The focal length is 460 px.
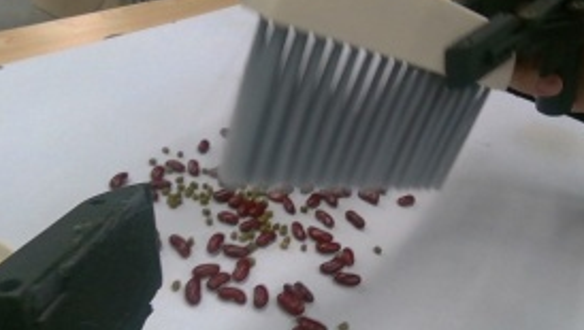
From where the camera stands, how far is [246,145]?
18.2 centimetres

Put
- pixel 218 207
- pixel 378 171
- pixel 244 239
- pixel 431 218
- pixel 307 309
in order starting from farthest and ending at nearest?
pixel 431 218 → pixel 218 207 → pixel 244 239 → pixel 307 309 → pixel 378 171

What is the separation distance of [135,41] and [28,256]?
464 millimetres

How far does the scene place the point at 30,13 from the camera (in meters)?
2.10

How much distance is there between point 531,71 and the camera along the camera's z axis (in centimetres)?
27.1

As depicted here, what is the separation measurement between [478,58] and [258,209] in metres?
0.17

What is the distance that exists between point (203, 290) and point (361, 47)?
0.16m

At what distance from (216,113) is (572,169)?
34.5cm

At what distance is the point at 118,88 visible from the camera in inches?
16.23

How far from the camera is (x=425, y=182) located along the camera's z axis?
261mm

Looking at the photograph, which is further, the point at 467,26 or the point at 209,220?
the point at 209,220

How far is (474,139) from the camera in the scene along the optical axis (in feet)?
1.48

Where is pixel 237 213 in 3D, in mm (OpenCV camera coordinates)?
(-35, 33, 307)

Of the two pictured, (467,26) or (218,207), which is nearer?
(467,26)

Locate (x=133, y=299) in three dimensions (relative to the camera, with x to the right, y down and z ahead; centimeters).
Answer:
(-2.8, 2.4, 8.3)

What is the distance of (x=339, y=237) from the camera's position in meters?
0.31

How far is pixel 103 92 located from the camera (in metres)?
0.40

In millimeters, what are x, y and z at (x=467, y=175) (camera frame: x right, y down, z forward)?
(155, 9, 395)

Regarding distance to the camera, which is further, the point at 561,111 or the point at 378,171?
the point at 561,111

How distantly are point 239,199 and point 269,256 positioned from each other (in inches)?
2.02

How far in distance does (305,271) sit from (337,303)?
0.03m

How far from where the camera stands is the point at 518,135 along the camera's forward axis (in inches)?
18.75

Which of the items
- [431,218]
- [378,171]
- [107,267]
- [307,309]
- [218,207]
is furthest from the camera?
[431,218]
